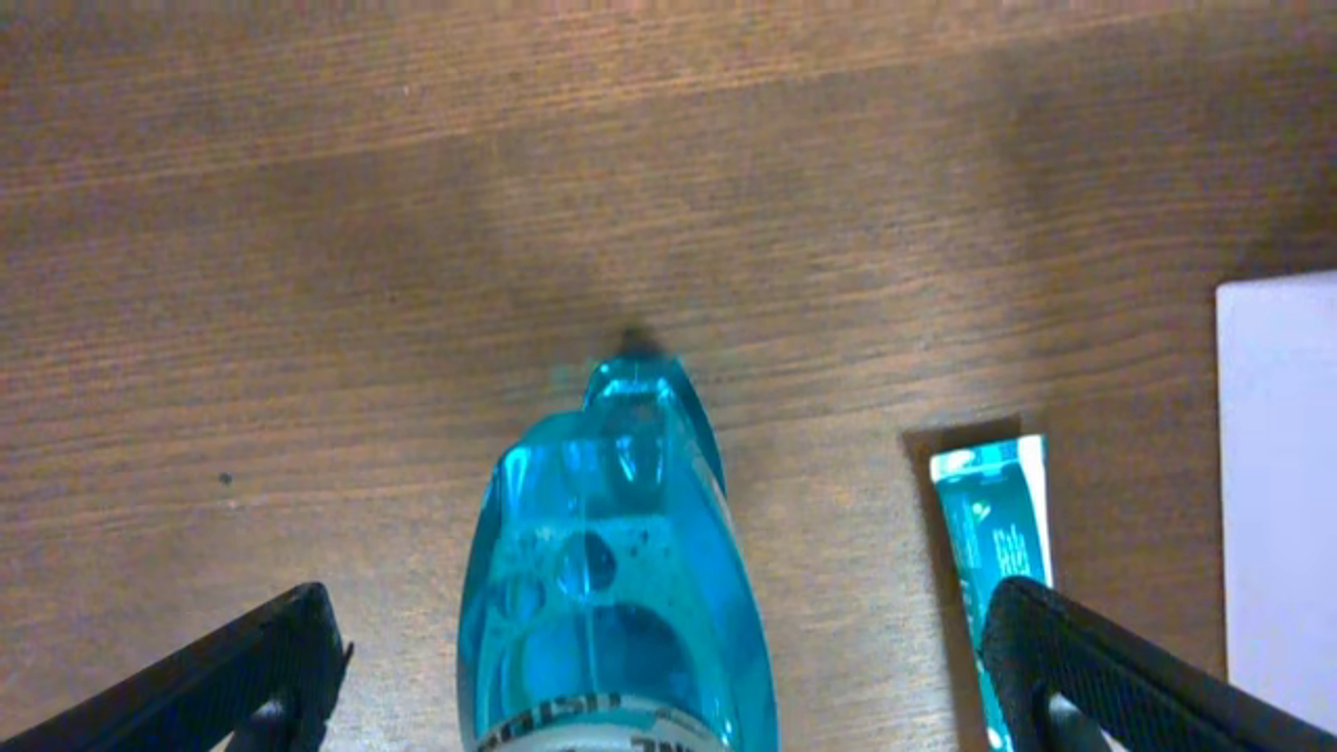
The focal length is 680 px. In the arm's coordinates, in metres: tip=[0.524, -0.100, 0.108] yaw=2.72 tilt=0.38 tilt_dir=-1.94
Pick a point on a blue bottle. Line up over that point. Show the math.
Blue bottle: at (615, 661)
Going straight down, the gripper lands at: (663, 617)
Gap right in the picture ≈ -0.003 m
Gap up in the picture ≈ 0.007 m, ignoring height (the point only appears below the landing spot because of the viewpoint)
Picture right, in the arm's axes = (cos(yaw), sin(yaw)) = (cos(2.72), sin(2.72)) = (-0.912, 0.409)
Picture up, in the arm's axes = (-sin(yaw), cos(yaw)) = (-0.409, -0.912)
Move = gap right × picture right + gap up × picture up = -0.003 × (-0.912, 0.409) + 0.007 × (-0.409, -0.912) = (0.000, -0.008) m
Target = tip + move = (0.524, -0.100) + (0.000, -0.008) = (0.524, -0.108) m
Length of the move = √(0.000² + (-0.008)²) = 0.008 m
Lined up already (within 0.02 m)? 0.008 < 0.02, so yes
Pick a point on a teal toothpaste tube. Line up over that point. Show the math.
Teal toothpaste tube: at (987, 477)
Going straight down, the gripper lands at: (663, 617)
Gap right in the picture ≈ 0.093 m
Gap up in the picture ≈ -0.003 m
Picture right, in the arm's axes = (cos(yaw), sin(yaw)) = (cos(2.72), sin(2.72)) = (-0.912, 0.409)
Picture up, in the arm's axes = (-sin(yaw), cos(yaw)) = (-0.409, -0.912)
Move = gap right × picture right + gap up × picture up = 0.093 × (-0.912, 0.409) + (-0.003) × (-0.409, -0.912) = (-0.084, 0.041) m
Target = tip + move = (0.524, -0.100) + (-0.084, 0.041) = (0.440, -0.059) m
Length of the move = √((-0.084)² + 0.041²) = 0.093 m
Lined up already (within 0.02 m)? 0.093 ≥ 0.02, so no
